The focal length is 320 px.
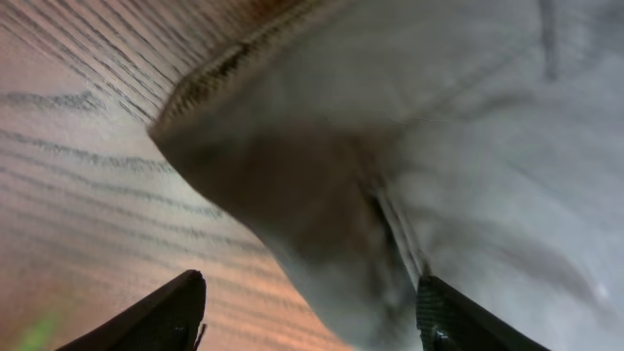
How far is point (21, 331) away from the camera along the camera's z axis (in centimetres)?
14.6

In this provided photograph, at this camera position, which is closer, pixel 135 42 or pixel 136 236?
pixel 135 42

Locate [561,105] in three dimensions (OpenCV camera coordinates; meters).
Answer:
(0.078, -0.022, 0.098)

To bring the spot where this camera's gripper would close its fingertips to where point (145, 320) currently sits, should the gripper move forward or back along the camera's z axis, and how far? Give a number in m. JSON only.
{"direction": "back", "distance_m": 0.031}

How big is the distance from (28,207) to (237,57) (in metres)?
0.09

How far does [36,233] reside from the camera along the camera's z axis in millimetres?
116

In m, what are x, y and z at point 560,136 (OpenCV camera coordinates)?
(0.082, -0.013, 0.104)

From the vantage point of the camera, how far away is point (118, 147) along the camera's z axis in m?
0.10

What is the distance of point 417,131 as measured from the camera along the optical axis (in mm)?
103

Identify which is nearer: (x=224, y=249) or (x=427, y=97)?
(x=427, y=97)

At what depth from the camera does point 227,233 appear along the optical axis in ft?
0.40

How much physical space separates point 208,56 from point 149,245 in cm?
7.9

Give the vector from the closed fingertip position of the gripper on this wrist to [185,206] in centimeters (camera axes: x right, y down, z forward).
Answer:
(-4.5, -2.3, 1.9)

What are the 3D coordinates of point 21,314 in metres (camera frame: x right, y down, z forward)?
(-0.130, 0.062, 0.140)

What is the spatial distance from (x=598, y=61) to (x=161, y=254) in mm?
161

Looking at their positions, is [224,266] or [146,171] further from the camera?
[224,266]

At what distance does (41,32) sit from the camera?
0.265 ft

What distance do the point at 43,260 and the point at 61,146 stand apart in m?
0.06

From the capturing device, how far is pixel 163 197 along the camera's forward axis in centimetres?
11.2

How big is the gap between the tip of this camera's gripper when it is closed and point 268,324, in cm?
7.8

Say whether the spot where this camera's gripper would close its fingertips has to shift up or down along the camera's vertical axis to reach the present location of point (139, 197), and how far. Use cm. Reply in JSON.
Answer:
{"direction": "up", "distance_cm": 2.6}

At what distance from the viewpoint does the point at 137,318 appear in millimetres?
64

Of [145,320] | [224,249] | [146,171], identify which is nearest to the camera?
[145,320]

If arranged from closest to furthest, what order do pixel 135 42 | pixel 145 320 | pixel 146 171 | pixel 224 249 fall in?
pixel 145 320, pixel 135 42, pixel 146 171, pixel 224 249

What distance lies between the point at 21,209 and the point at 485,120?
0.526 feet

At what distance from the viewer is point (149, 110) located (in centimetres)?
9.4

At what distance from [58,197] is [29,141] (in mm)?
21
